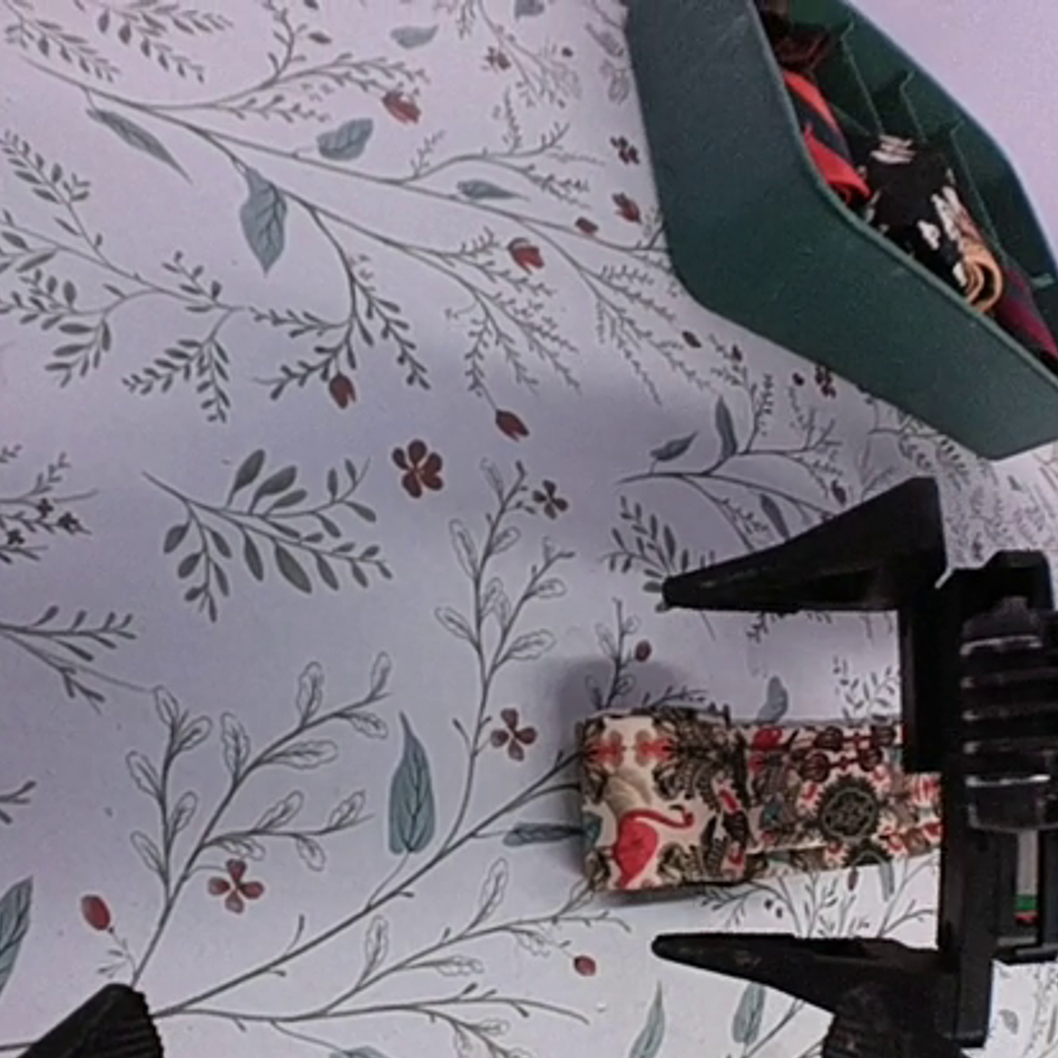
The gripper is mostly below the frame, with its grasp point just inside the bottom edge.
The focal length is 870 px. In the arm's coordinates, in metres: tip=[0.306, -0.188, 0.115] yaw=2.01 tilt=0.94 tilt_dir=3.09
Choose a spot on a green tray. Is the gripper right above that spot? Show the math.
Green tray: pixel (767, 249)
Going straight down, the gripper lands at: (233, 967)
Gap right in the image ≈ 0.162 m
Gap up in the image ≈ 0.248 m
Image right, in the arm's axes = (cos(yaw), sin(yaw)) = (cos(2.01), sin(2.01)) = (-0.425, 0.905)
Image up, in the arm's axes = (-sin(yaw), cos(yaw)) = (-0.905, -0.425)
Move = gap right × image right + gap up × image up = 0.162 × (-0.425, 0.905) + 0.248 × (-0.905, -0.425) = (-0.293, 0.041) m
New position = tip + move = (0.306, -0.188) + (-0.293, 0.041) = (0.013, -0.147) m
Length of the move = √((-0.293)² + 0.041²) = 0.296 m
Lined up (within 0.02 m)? 0.296 ≥ 0.02, so no
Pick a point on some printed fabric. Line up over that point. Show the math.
Printed fabric: pixel (698, 798)
Going straight down, the gripper lands at: (233, 967)
Gap right in the image ≈ 0.109 m
Gap up in the image ≈ 0.043 m
Image right, in the arm's axes = (cos(yaw), sin(yaw)) = (cos(2.01), sin(2.01)) = (-0.425, 0.905)
Image up, in the arm's axes = (-sin(yaw), cos(yaw)) = (-0.905, -0.425)
Move = gap right × image right + gap up × image up = 0.109 × (-0.425, 0.905) + 0.043 × (-0.905, -0.425) = (-0.085, 0.080) m
New position = tip + move = (0.306, -0.188) + (-0.085, 0.080) = (0.221, -0.108) m
Length of the move = √((-0.085)² + 0.080²) = 0.117 m
Lined up to begin with (within 0.02 m)? 0.117 ≥ 0.02, so no
